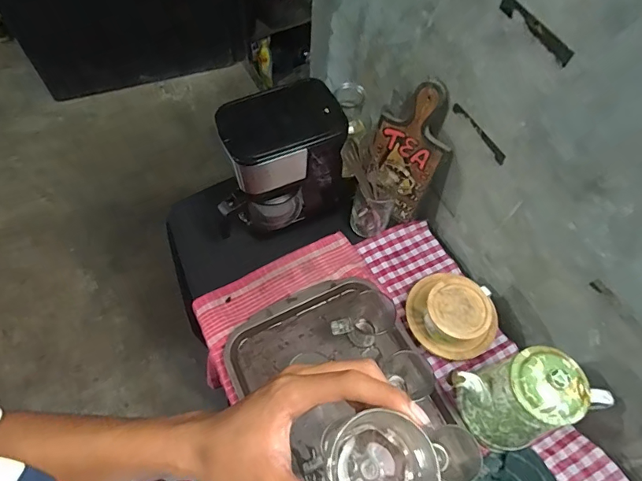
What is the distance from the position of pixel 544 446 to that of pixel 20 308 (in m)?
1.647

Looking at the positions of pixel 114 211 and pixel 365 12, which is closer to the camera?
pixel 365 12

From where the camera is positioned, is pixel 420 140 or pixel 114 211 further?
pixel 114 211

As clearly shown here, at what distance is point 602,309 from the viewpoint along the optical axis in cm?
62.0

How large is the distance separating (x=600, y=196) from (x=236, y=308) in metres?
0.586

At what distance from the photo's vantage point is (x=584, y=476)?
27.44 inches

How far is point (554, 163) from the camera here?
1.933ft

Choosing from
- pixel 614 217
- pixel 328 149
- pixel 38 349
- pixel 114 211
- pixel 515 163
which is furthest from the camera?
pixel 114 211

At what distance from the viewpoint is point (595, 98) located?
0.509m

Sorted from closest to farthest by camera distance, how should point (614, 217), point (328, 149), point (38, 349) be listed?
point (614, 217), point (328, 149), point (38, 349)

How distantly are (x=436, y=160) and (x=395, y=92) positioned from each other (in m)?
0.179

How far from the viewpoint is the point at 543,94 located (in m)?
0.569

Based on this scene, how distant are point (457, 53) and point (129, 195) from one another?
1.598 metres

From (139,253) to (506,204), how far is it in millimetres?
1350

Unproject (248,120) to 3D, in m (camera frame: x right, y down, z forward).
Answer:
(-0.117, -0.193, 0.698)

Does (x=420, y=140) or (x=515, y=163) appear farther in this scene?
(x=420, y=140)

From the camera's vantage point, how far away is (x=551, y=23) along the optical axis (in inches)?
20.22

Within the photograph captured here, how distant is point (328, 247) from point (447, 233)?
246 mm

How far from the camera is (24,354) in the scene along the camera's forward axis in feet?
4.597

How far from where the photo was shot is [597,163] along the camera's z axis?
0.533 m

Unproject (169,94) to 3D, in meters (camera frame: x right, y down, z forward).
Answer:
(-0.732, -0.708, 2.075)

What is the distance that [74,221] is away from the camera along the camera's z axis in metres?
1.731

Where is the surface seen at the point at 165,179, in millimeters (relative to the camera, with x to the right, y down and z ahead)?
(-691, -269, 1904)
